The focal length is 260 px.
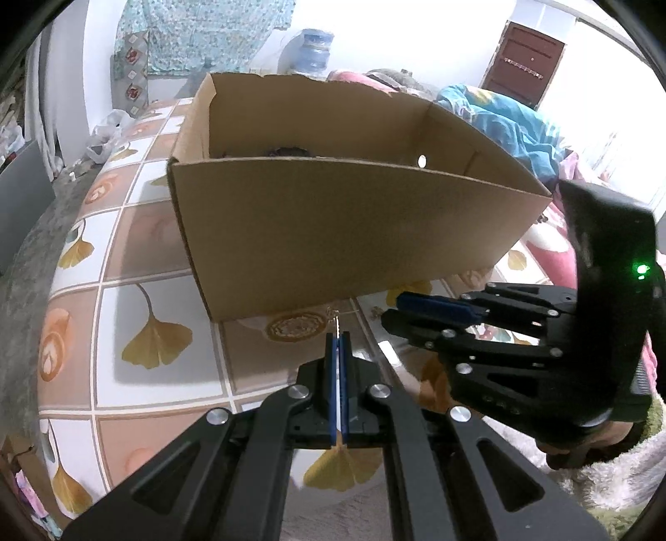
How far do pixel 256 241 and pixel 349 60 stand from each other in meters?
2.312

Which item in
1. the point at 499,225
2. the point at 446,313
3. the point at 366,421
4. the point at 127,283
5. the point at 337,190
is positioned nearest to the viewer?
the point at 366,421

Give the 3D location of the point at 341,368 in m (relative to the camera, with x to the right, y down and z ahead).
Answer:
(0.003, 0.035, 0.098)

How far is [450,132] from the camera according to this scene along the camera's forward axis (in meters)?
0.272

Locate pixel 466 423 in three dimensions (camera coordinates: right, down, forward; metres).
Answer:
(0.040, 0.044, 0.061)

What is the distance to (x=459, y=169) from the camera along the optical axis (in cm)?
27.6

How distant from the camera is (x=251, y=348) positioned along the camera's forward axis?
0.151 metres

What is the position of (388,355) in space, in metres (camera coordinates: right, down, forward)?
(0.038, 0.052, 0.170)

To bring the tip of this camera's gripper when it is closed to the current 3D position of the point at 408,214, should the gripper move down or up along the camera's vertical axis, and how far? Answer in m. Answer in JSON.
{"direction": "up", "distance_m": 0.068}

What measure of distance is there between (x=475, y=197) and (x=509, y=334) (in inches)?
6.22

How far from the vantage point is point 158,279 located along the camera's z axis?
0.160 m

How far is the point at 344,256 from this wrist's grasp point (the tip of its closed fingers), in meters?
0.049

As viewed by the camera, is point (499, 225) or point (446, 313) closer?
point (446, 313)

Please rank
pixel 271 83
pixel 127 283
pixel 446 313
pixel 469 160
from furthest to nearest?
pixel 469 160 > pixel 271 83 > pixel 127 283 > pixel 446 313

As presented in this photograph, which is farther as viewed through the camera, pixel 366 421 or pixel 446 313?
pixel 446 313

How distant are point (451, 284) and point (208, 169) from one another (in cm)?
22.3

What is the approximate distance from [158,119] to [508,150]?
2.904 feet

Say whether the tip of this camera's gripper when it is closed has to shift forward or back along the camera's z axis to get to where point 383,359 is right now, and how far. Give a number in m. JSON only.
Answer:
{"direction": "forward", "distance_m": 0.037}

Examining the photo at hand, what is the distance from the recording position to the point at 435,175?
10.3cm

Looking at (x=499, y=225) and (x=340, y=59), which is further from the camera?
(x=340, y=59)

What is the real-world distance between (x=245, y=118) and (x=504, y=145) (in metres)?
0.721

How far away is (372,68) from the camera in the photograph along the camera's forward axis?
1.648 meters

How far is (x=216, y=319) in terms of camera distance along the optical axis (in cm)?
15.2

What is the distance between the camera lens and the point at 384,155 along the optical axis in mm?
340

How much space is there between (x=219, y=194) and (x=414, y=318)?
0.122 meters

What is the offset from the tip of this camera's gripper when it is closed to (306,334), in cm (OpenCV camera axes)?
(-1.8, 0.1, 3.6)

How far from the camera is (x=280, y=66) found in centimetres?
149.3
